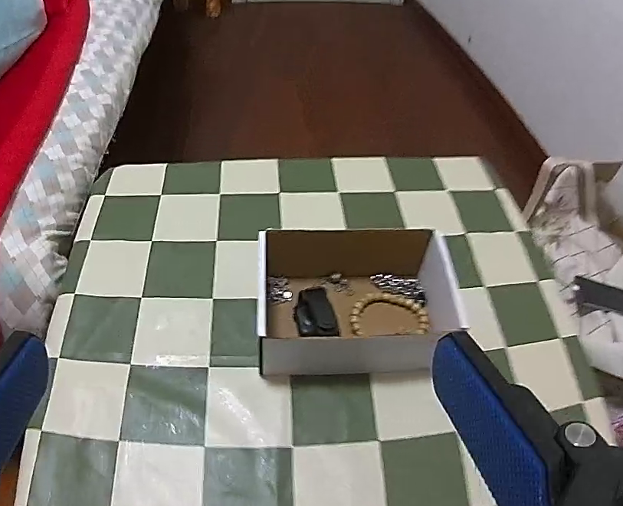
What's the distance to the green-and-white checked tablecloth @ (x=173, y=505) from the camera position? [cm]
34.2 cm
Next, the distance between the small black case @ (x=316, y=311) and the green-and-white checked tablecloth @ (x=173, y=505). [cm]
21.3 cm
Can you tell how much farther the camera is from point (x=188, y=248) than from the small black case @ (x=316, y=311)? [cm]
10.5 cm
